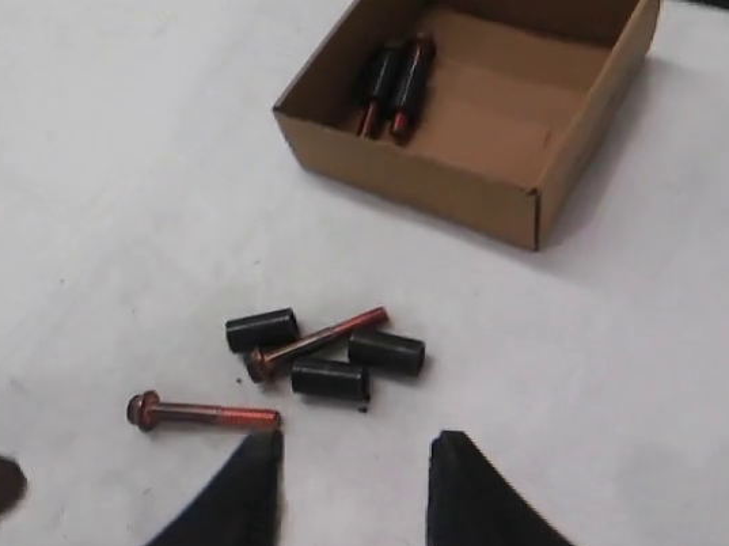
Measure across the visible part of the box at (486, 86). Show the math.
Physical span ~ 15.4 cm
Endpoints: (331, 30), (604, 129)
Span in pixels = sqrt((604 - 331)**2 + (129 - 30)**2) = 290 px
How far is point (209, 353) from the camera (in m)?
0.341
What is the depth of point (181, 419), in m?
0.320
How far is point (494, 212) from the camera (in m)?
0.317
